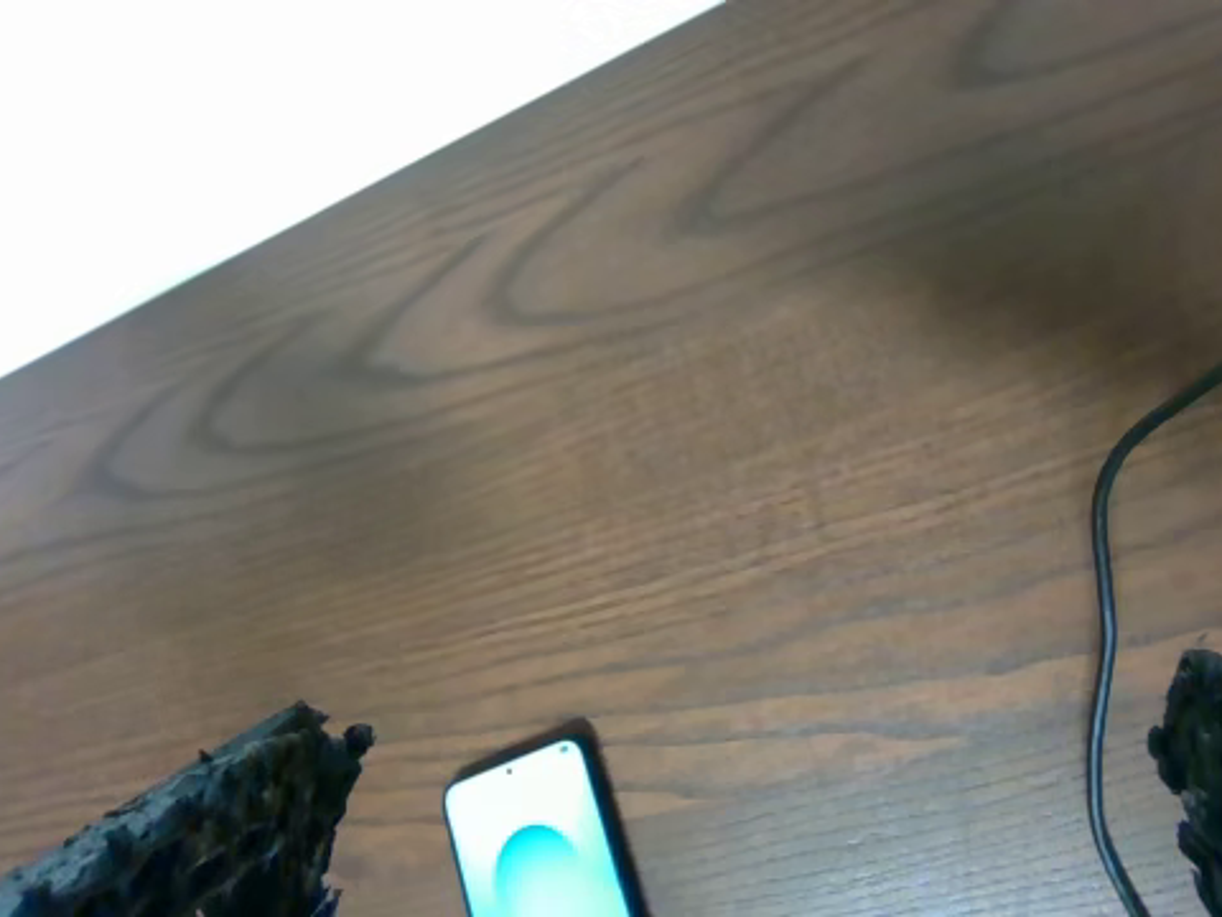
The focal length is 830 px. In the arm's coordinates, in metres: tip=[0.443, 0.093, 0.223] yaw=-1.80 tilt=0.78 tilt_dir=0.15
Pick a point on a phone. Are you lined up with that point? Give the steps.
Phone: at (530, 811)
Going straight down, the gripper lands at: (935, 716)
Gap right in the image: about -0.164 m
Gap up in the image: about -0.040 m
Image right, in the arm's axes = (cos(yaw), sin(yaw)) = (cos(-1.80), sin(-1.80)) = (-0.227, -0.974)
Image up, in the arm's axes = (-sin(yaw), cos(yaw)) = (0.974, -0.227)
Move = gap right * image right + gap up * image up = -0.164 * (-0.227, -0.974) + (-0.040) * (0.974, -0.227) = (-0.002, 0.169) m
Target = tip + move = (0.443, 0.093) + (-0.002, 0.169) = (0.441, 0.262) m
Length of the move = sqrt((-0.002)^2 + 0.169^2) = 0.169 m
Lined up (within 0.02 m)? 0.169 >= 0.02, so no
